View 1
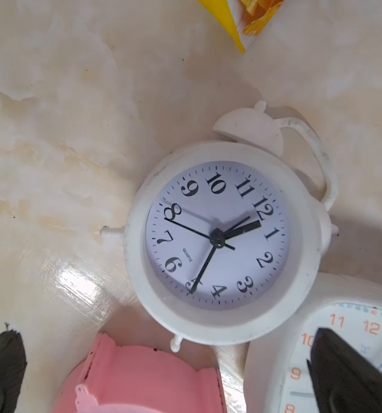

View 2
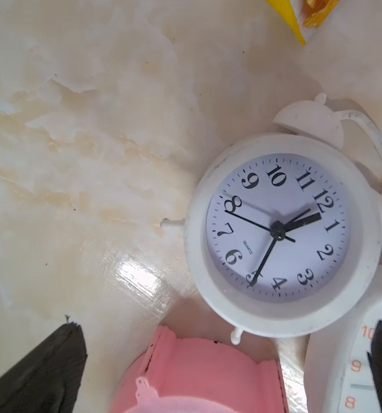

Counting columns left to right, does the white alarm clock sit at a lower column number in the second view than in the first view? No.
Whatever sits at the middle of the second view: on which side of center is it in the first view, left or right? Left.
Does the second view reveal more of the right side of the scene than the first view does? No.
